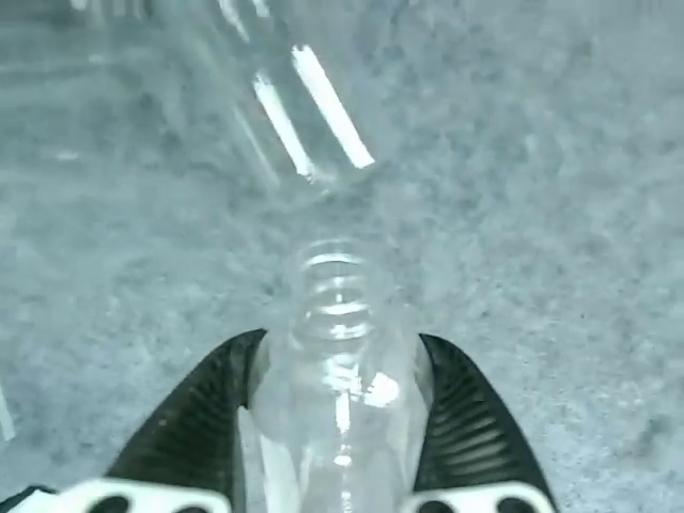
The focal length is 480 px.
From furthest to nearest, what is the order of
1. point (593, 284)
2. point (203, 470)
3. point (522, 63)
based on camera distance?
point (593, 284)
point (522, 63)
point (203, 470)

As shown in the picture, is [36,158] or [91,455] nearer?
[36,158]

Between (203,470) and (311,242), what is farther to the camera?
(311,242)

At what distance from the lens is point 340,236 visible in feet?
0.563

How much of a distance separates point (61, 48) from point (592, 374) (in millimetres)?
223

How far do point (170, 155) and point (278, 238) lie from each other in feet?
0.147

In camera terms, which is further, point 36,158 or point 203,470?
point 36,158

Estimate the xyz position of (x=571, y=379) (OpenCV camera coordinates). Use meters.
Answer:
(0.088, 0.050, 0.196)

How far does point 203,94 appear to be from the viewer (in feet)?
0.507

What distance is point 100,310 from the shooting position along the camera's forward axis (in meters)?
0.177

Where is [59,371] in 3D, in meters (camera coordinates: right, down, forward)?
(-0.112, 0.044, 0.184)

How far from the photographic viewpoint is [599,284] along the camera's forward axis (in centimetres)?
18.2

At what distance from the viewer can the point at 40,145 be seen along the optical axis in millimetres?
158

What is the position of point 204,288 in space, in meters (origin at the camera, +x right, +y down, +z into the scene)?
(-0.054, 0.011, 0.176)

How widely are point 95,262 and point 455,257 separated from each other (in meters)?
0.129

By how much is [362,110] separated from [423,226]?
0.045 meters

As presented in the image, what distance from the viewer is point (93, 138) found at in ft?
0.518

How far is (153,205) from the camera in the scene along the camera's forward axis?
0.165 metres

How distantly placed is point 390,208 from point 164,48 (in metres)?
0.088

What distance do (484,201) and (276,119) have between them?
0.252 feet

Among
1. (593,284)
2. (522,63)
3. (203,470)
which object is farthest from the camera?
(593,284)

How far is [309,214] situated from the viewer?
169 millimetres

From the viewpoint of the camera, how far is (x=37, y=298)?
174 mm
